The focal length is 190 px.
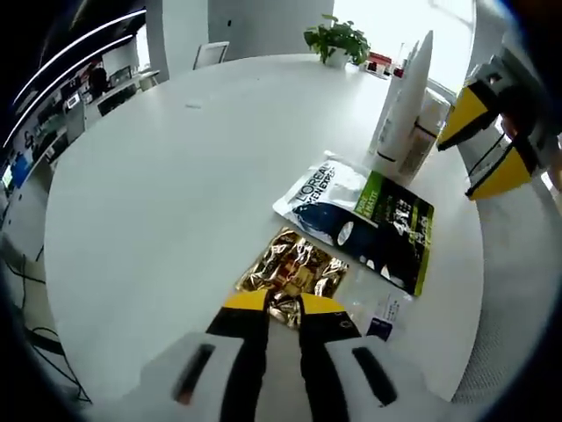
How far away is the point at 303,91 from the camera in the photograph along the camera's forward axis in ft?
1.242

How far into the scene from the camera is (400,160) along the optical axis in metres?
0.171

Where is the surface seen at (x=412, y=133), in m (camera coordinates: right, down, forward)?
(0.131, -0.079, 0.145)

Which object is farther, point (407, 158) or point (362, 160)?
point (362, 160)

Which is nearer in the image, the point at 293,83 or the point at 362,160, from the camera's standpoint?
the point at 362,160

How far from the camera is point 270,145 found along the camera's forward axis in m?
0.226

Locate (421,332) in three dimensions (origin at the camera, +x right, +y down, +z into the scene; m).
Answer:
(0.116, 0.103, 0.097)

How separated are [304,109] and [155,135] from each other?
276 mm

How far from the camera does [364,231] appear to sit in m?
0.153

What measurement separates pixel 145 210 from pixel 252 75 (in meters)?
0.566

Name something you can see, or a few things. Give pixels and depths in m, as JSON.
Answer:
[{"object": "gold sachet", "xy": [294, 272], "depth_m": 0.132}, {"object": "white table", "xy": [176, 193], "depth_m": 0.173}]

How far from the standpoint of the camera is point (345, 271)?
0.134 meters

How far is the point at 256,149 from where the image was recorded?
8.64 inches

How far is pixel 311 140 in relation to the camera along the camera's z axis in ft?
0.785

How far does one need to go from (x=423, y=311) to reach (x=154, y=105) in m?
0.672

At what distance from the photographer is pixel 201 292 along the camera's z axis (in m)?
0.118

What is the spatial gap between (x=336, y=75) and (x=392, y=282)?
0.775 meters

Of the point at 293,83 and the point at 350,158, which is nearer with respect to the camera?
the point at 350,158
